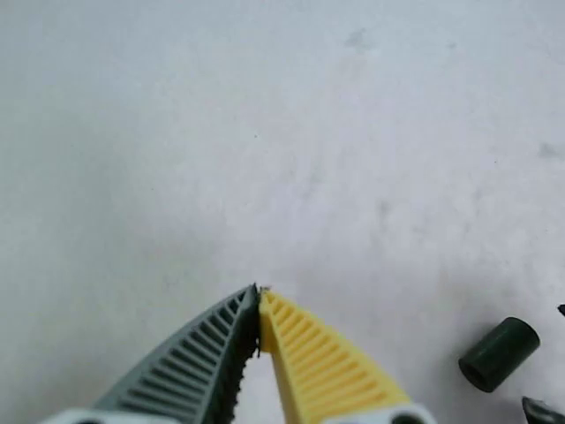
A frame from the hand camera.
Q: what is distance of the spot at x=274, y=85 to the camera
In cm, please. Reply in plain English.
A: Its depth is about 24cm.
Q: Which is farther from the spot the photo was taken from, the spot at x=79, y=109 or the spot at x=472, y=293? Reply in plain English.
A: Farther: the spot at x=79, y=109
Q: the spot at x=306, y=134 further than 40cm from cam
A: No
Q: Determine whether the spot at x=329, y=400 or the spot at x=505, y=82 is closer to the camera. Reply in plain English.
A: That's the spot at x=329, y=400.
